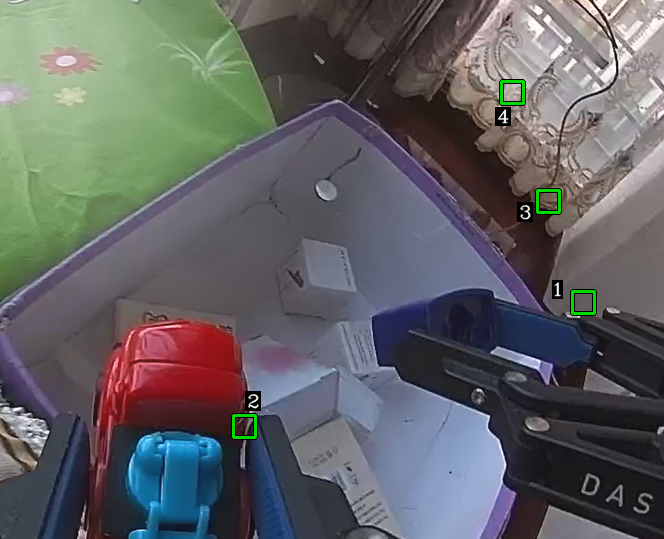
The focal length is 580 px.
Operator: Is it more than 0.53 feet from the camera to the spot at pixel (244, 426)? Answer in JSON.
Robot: {"estimate": false}
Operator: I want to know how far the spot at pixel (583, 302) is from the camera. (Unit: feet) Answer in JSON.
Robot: {"estimate_ft": 4.7}
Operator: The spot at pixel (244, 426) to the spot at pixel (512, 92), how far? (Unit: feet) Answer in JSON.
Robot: {"estimate_ft": 5.6}
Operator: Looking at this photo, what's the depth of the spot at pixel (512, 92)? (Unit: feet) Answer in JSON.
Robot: {"estimate_ft": 5.3}
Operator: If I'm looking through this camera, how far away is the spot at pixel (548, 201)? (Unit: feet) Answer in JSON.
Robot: {"estimate_ft": 5.5}
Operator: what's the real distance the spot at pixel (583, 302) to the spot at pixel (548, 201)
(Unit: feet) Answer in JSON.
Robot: {"estimate_ft": 1.3}
